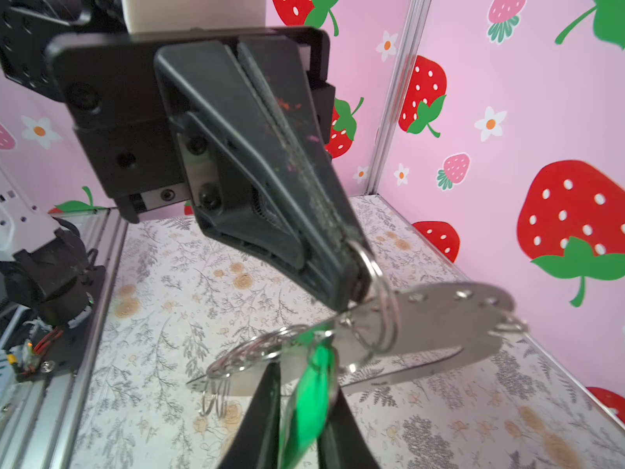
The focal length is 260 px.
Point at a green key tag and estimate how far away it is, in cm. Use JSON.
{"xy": [314, 396], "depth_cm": 7.1}
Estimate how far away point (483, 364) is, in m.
0.436
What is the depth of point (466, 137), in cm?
59.0
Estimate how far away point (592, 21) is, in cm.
38.8
